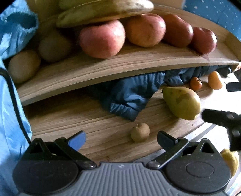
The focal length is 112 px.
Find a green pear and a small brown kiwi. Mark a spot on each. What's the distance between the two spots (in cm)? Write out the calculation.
Green pear: at (182, 102), depth: about 14.9 cm
Small brown kiwi: at (140, 133), depth: about 14.6 cm
Difference across the image: about 7.8 cm
Depth difference = 14.9 - 14.6 = 0.3 cm
Straight-line distance = sqrt(difference across the image^2 + depth difference^2) = sqrt(7.8^2 + 0.3^2) = 7.8 cm
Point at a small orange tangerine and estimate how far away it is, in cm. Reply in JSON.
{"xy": [215, 80], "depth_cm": 19.2}
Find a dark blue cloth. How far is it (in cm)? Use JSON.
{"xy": [132, 96], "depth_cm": 17.1}
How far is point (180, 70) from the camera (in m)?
0.176
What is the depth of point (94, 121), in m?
0.176
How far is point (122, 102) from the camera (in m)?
0.171
